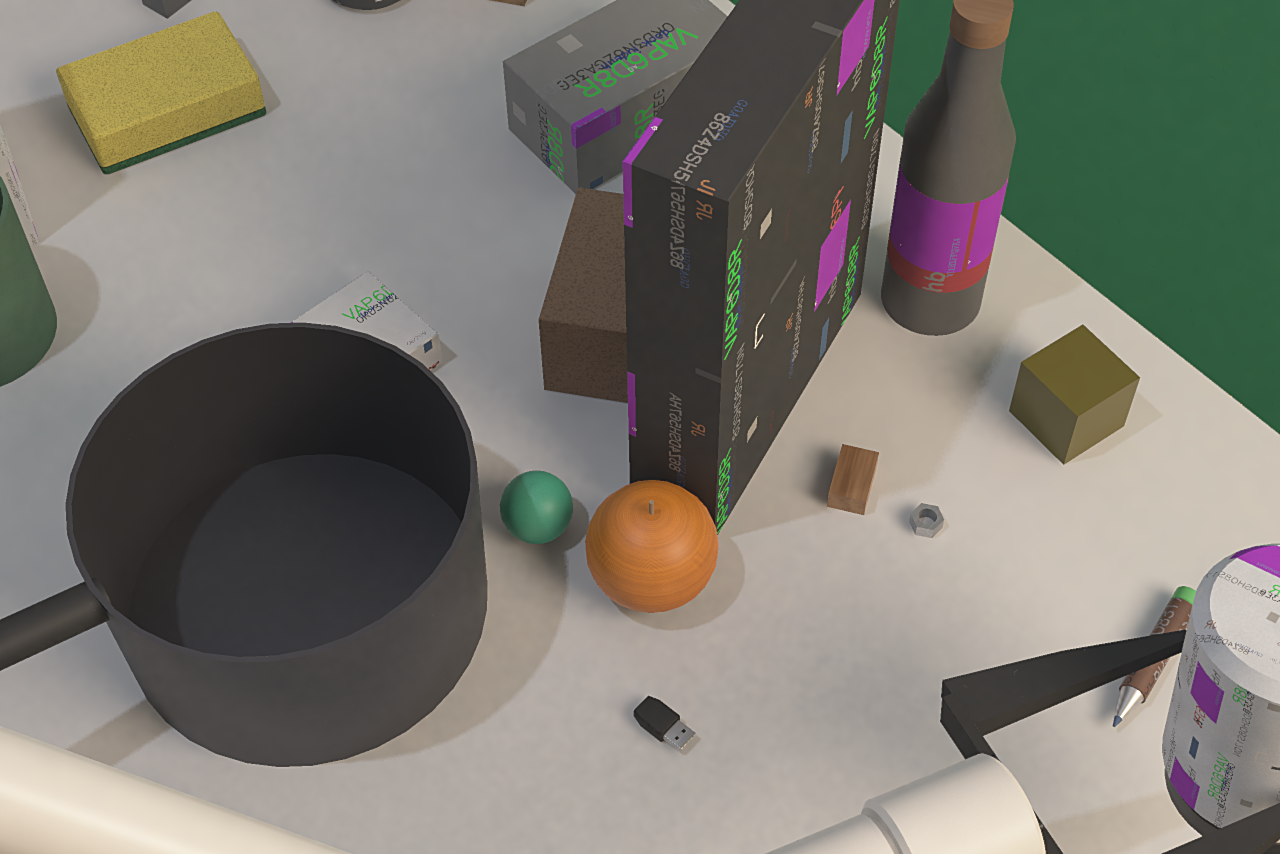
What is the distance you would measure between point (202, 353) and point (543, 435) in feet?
0.668

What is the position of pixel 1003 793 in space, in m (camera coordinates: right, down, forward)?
(0.143, 0.145, 0.764)

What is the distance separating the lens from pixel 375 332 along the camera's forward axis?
3.648 feet

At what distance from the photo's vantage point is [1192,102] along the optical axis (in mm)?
1449

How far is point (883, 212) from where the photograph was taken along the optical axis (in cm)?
120.0

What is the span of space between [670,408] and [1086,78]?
69.6cm

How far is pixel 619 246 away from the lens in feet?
3.601

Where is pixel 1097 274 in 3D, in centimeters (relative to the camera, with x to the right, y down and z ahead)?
(39.1, -13.0, 165.5)

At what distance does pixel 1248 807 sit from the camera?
80.5cm

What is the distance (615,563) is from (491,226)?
0.292 m

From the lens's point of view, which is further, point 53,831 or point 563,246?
point 563,246

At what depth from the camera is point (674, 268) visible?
0.892m

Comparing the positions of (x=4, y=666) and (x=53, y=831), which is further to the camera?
(x=4, y=666)

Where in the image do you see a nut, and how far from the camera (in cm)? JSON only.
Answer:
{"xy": [928, 513], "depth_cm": 106.5}

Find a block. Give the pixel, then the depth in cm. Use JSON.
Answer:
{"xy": [852, 479], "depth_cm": 106.7}

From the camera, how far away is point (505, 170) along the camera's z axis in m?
1.223

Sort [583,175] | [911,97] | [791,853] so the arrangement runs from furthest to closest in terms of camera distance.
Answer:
[911,97] → [583,175] → [791,853]

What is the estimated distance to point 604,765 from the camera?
983mm

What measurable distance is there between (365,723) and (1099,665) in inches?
14.24
